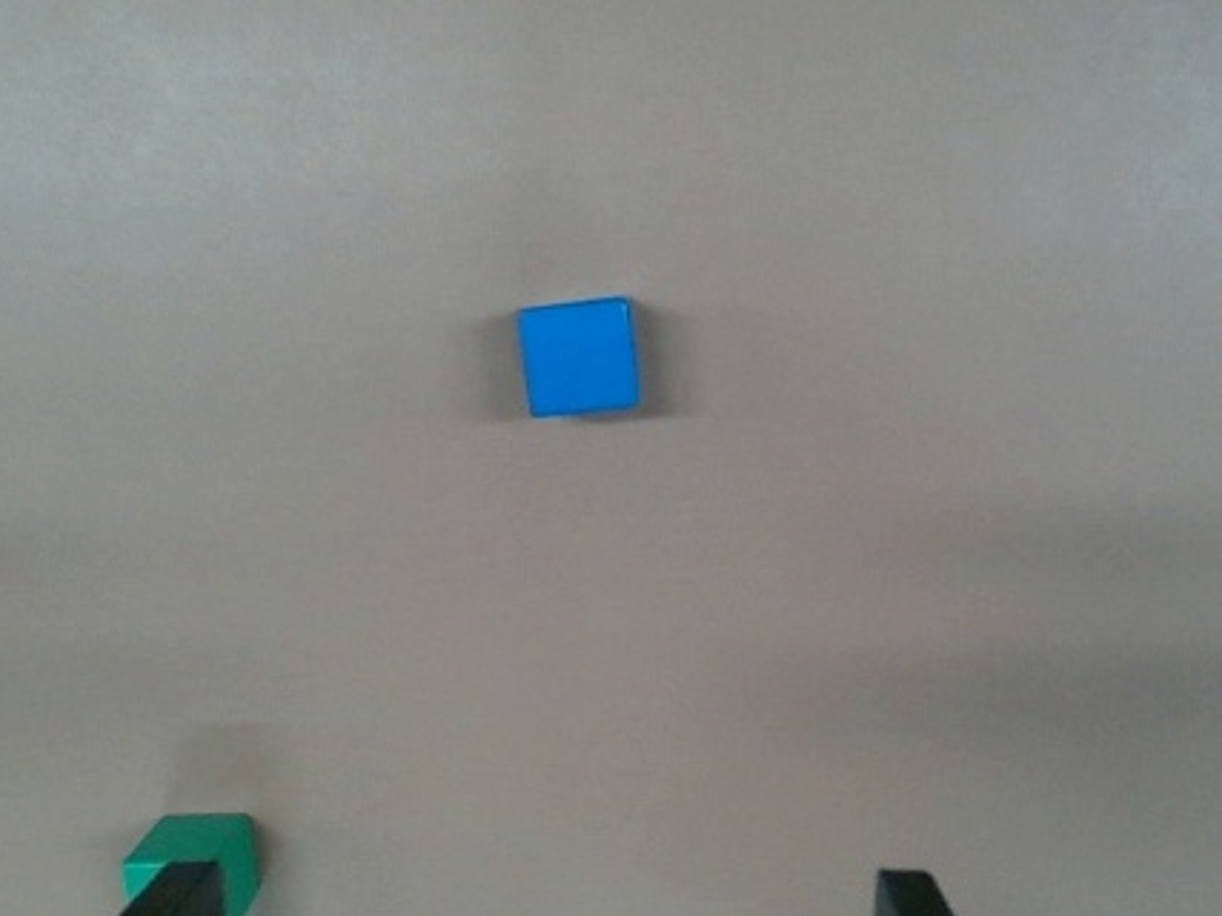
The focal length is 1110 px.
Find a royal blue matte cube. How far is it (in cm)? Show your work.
Position in the image: (579, 353)
Edge pixels: (572, 301), (586, 414)
Apparent span = sqrt((586 - 572)^2 + (414 - 301)^2) = 114 px
True span: about 5.1 cm
Distance = focal length * true span / apparent span = 1110 * 5.1 / 114 = 49.7 cm
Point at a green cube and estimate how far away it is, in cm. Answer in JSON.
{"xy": [221, 840], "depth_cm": 57.7}
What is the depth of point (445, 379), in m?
0.547
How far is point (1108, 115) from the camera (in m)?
0.516
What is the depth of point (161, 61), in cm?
51.7
